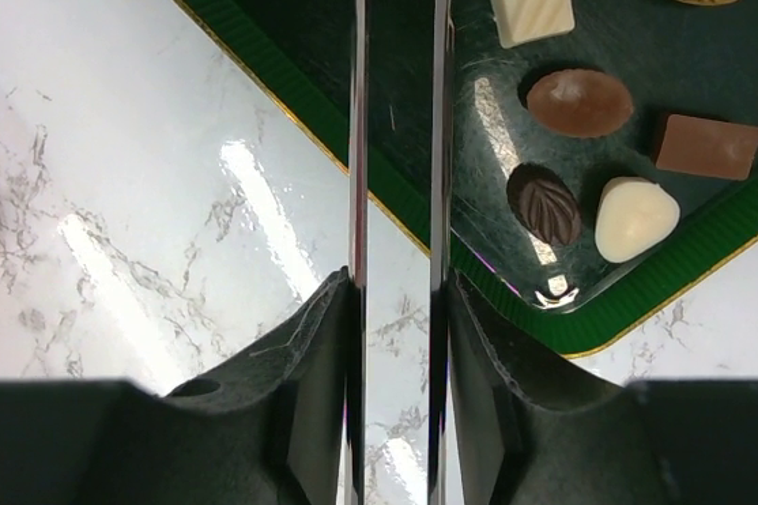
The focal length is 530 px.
To reach the white square, does the dark green tray seen at (734, 223) need to go left or right, judging by the image? Answer: Left.
The spot occupied by the dark leaf seen at (545, 203) is where the dark green tray seen at (734, 223) needs to end up; what move in the camera's left/right, up/down and forward/back directions gets it there? Use inches. Answer: Left by 3.1 inches, then up by 0.3 inches, then back by 0.2 inches.
Is the dark leaf too wide for fingers limited to a 0.4 inches opening? Answer: Yes.
If the white square were slid to the dark green tray seen at (734, 223), which way would it move in the image, down or up? Answer: Down.
